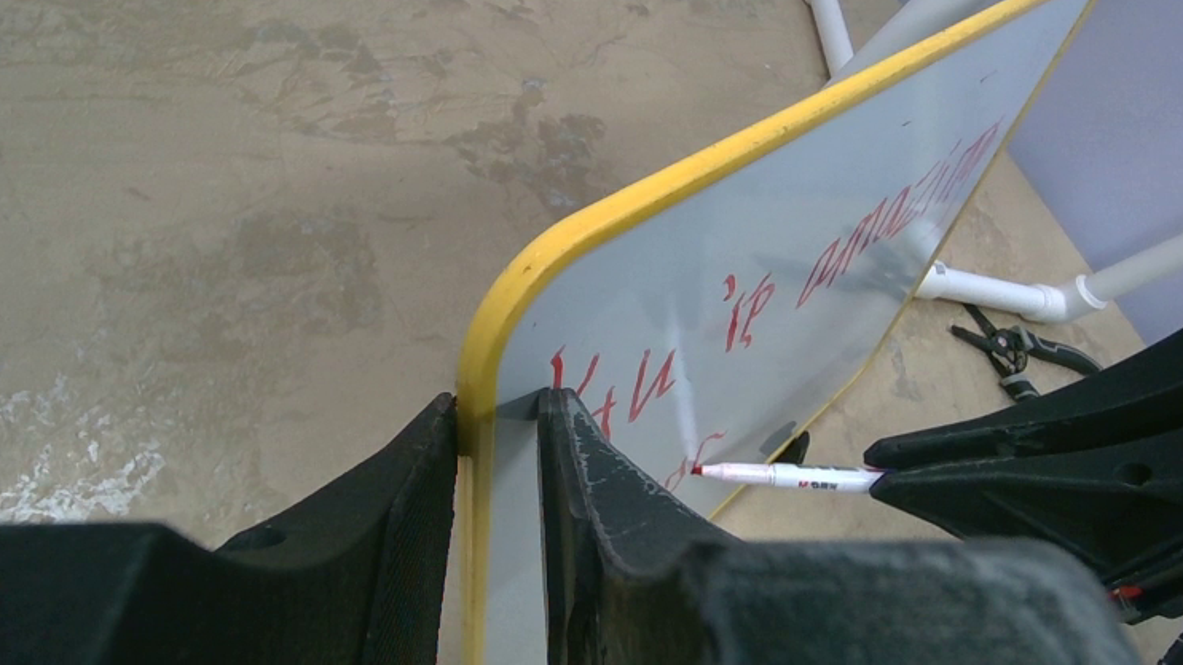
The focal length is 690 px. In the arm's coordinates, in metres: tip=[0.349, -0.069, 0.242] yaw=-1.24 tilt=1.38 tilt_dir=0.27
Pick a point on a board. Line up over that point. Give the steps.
Board: at (715, 291)
Where the gripper would land: (507, 400)
Gap right in the image ≈ 0.056 m
Gap up in the image ≈ 0.038 m
Image right, in the arm's axes = (cos(yaw), sin(yaw)) = (cos(-1.24), sin(-1.24)) = (0.325, -0.946)
Image up, in the arm's axes = (-sin(yaw), cos(yaw)) = (0.946, 0.325)
Move = gap right * image right + gap up * image up = 0.056 * (0.325, -0.946) + 0.038 * (0.946, 0.325) = (0.054, -0.041) m
Target = tip + move = (0.349, -0.069) + (0.054, -0.041) = (0.403, -0.110) m
Distance to move = sqrt(0.054^2 + (-0.041)^2) = 0.068 m
Lined up already (within 0.02 m)? 0.068 >= 0.02, so no
